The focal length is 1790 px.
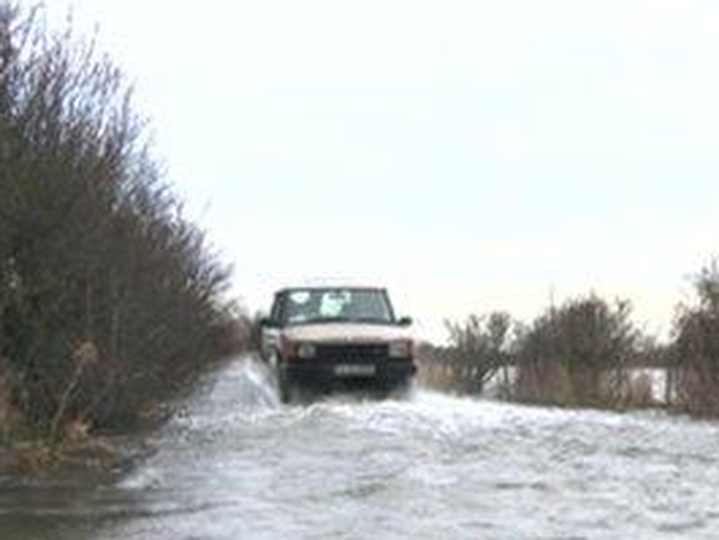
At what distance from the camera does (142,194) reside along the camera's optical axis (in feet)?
88.4

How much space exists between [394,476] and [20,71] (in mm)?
5637

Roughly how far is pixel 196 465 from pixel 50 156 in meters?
3.83

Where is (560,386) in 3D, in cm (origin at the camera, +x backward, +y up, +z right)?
(-3706, -243, 417)

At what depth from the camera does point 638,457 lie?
65.3 feet

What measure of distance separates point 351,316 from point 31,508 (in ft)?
51.6

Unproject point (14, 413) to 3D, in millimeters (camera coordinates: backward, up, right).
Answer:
(-19232, -1520, -3613)

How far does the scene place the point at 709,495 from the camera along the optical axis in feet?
51.0

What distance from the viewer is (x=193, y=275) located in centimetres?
3322

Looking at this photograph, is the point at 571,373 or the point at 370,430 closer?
the point at 370,430

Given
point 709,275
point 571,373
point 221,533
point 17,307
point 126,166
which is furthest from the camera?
point 571,373

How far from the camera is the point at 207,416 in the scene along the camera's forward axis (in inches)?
1040

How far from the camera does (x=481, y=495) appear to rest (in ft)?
48.9

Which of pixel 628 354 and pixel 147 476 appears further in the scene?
pixel 628 354

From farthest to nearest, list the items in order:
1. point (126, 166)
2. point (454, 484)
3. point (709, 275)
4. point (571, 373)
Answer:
point (571, 373) → point (709, 275) → point (126, 166) → point (454, 484)

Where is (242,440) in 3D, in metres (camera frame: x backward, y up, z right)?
(-20.63, -1.96, -1.33)

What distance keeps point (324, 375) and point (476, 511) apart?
47.7 feet

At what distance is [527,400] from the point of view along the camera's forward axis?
38543 mm

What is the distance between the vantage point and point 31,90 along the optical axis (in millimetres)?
19066

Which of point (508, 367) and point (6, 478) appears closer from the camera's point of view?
point (6, 478)

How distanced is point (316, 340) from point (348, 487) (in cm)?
1285

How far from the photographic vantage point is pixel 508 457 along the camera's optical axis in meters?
18.8

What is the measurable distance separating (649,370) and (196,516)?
2183 centimetres
